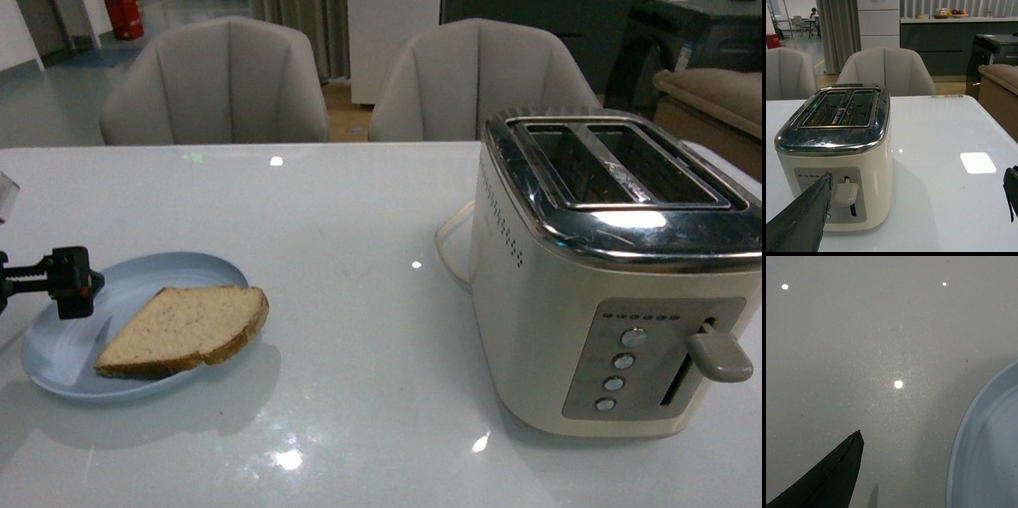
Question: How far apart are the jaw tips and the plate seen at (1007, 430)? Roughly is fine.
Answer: Roughly 60 millimetres.

